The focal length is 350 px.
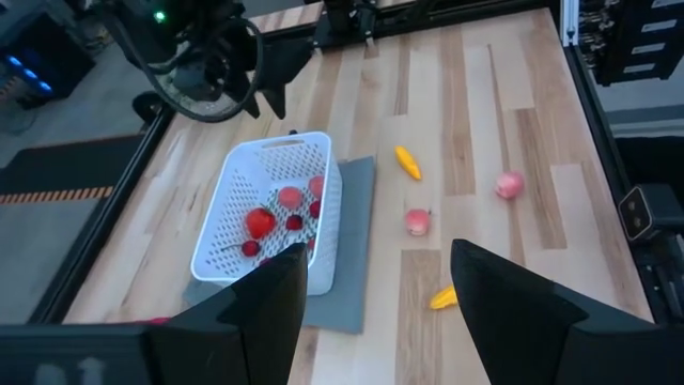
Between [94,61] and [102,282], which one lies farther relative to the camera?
[94,61]

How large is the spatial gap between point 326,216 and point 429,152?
0.618 ft

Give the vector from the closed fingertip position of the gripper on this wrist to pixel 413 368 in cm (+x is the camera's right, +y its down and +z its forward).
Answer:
(5.7, 15.3, 23.4)

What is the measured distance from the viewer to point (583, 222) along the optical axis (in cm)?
37.4

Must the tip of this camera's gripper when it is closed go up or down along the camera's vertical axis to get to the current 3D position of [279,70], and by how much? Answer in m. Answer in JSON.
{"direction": "up", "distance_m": 0.158}

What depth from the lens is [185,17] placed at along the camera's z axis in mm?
335

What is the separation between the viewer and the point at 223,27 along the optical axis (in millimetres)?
373

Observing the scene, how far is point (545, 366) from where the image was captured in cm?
6.3

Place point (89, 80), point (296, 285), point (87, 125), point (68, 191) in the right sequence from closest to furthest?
1. point (296, 285)
2. point (68, 191)
3. point (87, 125)
4. point (89, 80)

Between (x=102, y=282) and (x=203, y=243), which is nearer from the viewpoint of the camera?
(x=203, y=243)

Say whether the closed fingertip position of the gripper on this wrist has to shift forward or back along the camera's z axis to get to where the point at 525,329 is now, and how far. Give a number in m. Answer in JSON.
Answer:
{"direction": "back", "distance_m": 0.041}

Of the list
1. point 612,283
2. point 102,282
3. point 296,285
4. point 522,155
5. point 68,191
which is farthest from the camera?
point 68,191

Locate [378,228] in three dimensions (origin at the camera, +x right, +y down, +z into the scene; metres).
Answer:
(0.042, 0.041, 0.441)

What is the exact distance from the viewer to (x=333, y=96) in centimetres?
61.0

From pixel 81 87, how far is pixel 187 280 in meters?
3.521

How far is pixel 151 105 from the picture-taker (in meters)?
0.736

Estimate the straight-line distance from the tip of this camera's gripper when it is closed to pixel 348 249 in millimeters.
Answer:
324

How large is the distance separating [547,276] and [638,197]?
0.365 feet

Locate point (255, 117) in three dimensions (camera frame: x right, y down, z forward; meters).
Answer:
(-0.131, -0.116, 0.508)

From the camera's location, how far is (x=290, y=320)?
0.281 ft

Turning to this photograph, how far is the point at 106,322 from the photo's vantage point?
0.507m

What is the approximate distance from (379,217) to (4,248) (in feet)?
8.805

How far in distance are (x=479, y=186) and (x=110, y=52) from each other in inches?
158.09

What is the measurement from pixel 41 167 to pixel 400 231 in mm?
3088

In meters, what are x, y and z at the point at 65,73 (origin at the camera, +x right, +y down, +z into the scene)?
(-2.469, -1.081, 3.020)

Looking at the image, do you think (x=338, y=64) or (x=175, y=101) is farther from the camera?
(x=338, y=64)

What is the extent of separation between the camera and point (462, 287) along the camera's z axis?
0.317 feet
